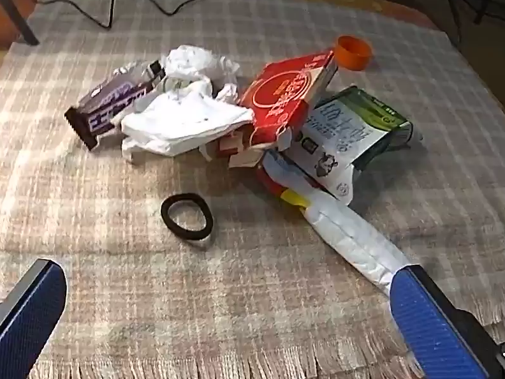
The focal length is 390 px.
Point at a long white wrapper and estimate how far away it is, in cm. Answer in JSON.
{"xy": [351, 239], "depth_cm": 26.8}
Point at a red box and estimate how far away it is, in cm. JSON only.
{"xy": [286, 99], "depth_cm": 30.8}
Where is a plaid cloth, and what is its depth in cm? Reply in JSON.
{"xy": [223, 261], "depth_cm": 26.8}
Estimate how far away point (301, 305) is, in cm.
25.3
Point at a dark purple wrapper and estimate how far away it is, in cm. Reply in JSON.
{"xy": [111, 104], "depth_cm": 30.7}
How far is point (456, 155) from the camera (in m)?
0.382
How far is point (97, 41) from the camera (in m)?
0.429
